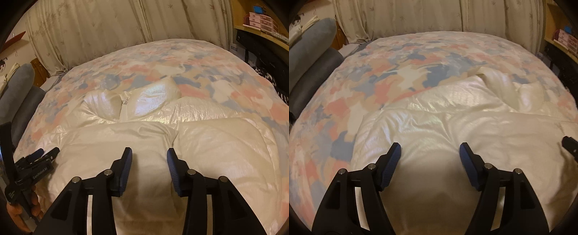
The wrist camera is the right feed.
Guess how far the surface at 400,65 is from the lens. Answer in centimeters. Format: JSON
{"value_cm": 40.5}

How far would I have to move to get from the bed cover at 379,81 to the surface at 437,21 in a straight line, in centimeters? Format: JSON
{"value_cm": 129.7}

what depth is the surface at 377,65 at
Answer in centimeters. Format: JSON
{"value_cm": 44.3}

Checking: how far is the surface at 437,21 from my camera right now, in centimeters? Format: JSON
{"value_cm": 103.3}

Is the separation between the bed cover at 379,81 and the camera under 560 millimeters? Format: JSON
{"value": true}

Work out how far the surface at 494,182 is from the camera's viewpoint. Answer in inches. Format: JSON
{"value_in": 2.3}

